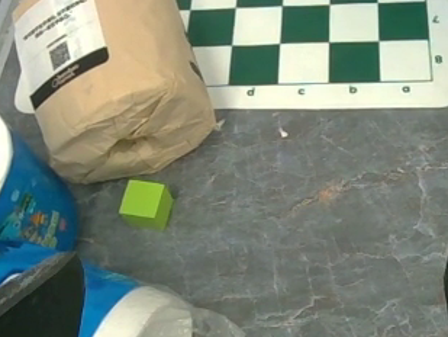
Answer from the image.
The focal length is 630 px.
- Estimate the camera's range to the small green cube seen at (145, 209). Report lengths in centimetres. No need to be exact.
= 40
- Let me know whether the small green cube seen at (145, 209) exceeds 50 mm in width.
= no
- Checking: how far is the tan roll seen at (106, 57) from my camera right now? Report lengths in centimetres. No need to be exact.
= 36
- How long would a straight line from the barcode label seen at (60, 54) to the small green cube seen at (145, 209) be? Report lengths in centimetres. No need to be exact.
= 11
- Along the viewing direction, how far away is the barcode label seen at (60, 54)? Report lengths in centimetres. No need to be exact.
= 38
